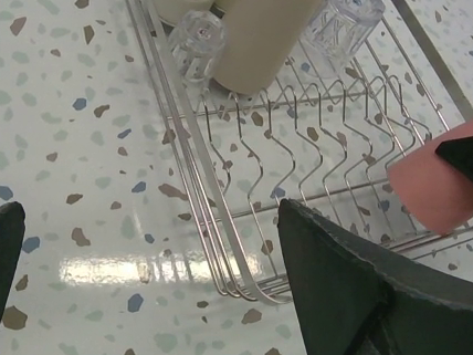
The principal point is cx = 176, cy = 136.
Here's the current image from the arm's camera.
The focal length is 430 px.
### Using the camera's axis convention (x right, y down, z forward), give the vector in centimetres that goes from the gripper's fingertips to the beige tumbler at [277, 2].
[9.6, -14.0, 22.3]

### Please report the offset of the salmon-pink cup from the fingertips as a signed x, y, z triple in centimetres along the camera axes x right, y down, z forward.
[23.4, 2.3, 22.2]

